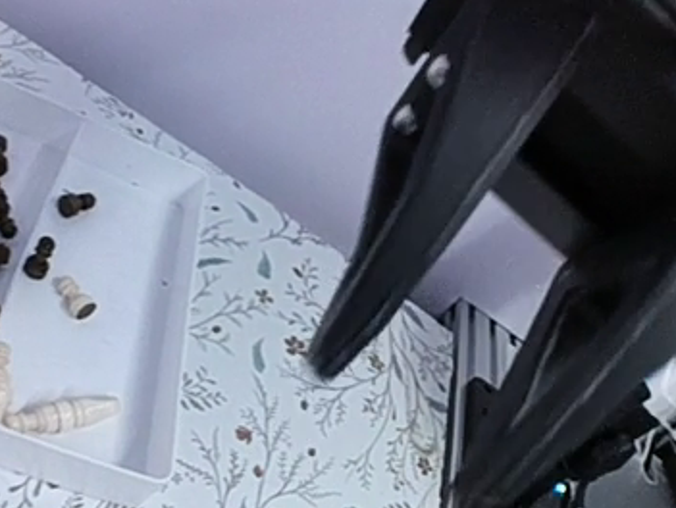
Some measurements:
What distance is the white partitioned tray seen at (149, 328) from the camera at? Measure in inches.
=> 15.5 in.
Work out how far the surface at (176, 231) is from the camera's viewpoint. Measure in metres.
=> 0.471 m.
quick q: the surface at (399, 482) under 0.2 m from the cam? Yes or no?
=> No.
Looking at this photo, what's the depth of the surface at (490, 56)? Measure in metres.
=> 0.106 m.
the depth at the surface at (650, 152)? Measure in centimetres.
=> 12.1 cm.
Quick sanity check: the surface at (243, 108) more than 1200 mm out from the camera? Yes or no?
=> No.
